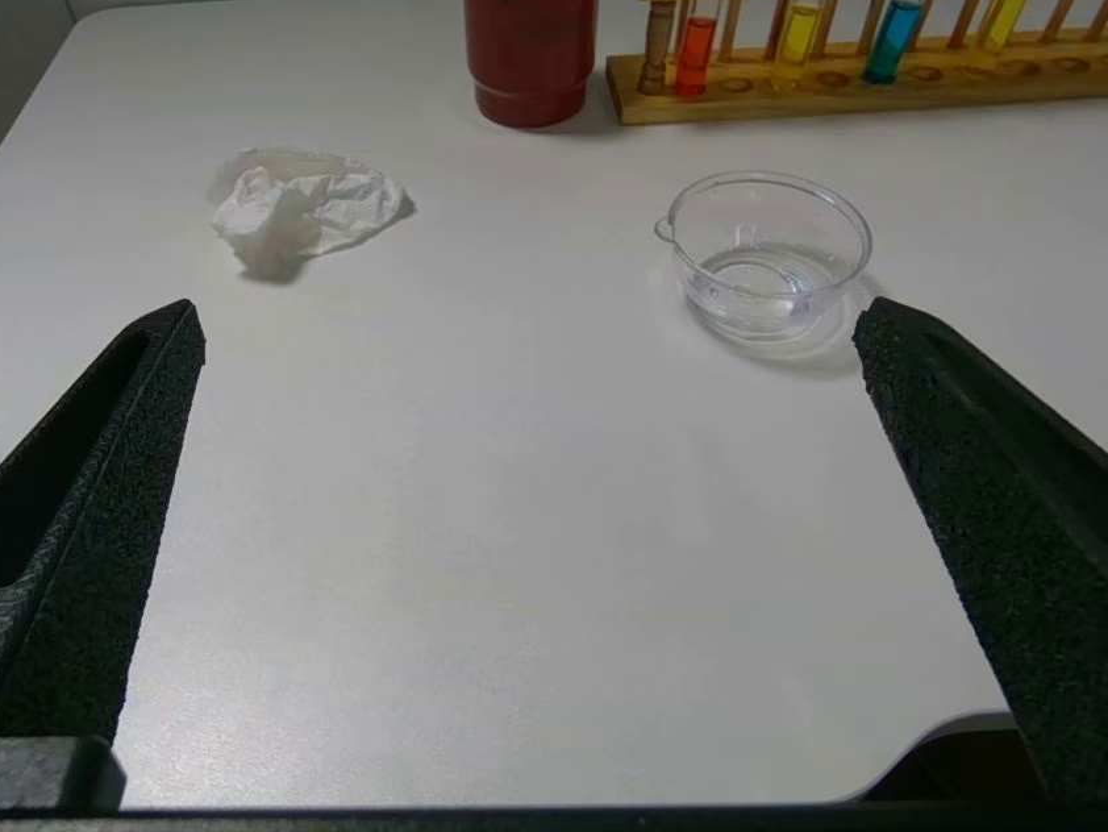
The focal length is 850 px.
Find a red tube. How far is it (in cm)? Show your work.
Position in the image: (695, 53)
Edge pixels: (687, 95), (701, 15)
Apparent size = √((701 − 687)² + (95 − 15)²) = 81 px
Physical size ≈ 4.4 cm
Distance = focal length × physical size / apparent size = 850 × 4.4 / 81 = 46.2 cm
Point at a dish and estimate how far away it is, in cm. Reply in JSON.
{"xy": [766, 253], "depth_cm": 41.7}
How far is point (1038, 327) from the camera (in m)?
0.38
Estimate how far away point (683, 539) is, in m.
0.32
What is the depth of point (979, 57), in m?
0.51
